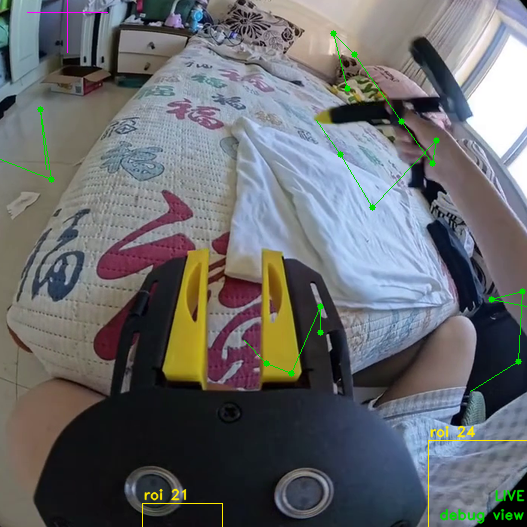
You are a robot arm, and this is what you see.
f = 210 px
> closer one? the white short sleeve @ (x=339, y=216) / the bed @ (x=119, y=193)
bed
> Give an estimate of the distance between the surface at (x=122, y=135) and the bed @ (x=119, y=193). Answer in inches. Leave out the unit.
5.6
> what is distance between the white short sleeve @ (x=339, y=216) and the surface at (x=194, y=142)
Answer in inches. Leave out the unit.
10.3
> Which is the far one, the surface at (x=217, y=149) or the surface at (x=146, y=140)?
surface at (x=217, y=149)
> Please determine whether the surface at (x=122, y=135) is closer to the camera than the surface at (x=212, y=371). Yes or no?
No
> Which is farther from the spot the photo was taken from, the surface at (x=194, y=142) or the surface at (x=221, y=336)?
surface at (x=194, y=142)
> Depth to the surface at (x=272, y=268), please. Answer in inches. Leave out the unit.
4.2
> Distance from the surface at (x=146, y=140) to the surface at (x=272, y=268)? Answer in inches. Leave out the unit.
11.2
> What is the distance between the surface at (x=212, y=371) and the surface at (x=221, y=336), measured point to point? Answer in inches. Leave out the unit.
1.2
